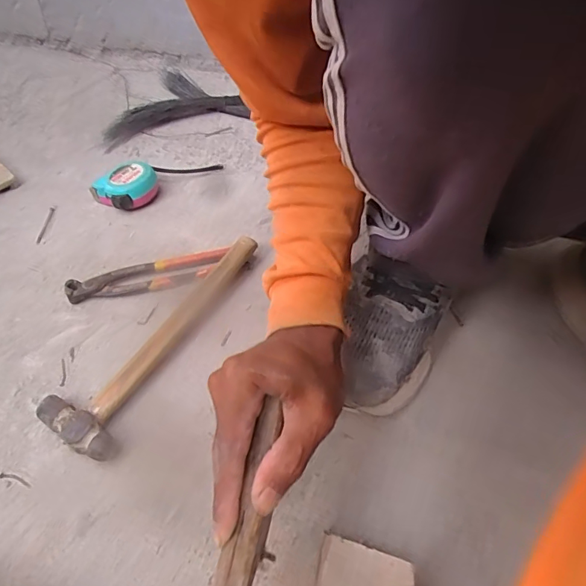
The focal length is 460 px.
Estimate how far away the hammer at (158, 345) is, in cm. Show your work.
Edges: (41, 421), (257, 244)
Real size across the line of sight ≈ 29.5 cm
Apparent size = √((257 − 41)² + (421 − 244)²) = 279 px
Depth = focal length × real size / apparent size = 460 × 29.5 / 279 = 48.6 cm
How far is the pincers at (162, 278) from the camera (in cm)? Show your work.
Edges: (63, 290), (222, 258)
Real size across the line of sight ≈ 19.3 cm
Apparent size = √((222 − 63)² + (290 − 258)²) = 162 px
Depth = focal length × real size / apparent size = 460 × 19.3 / 162 = 54.8 cm
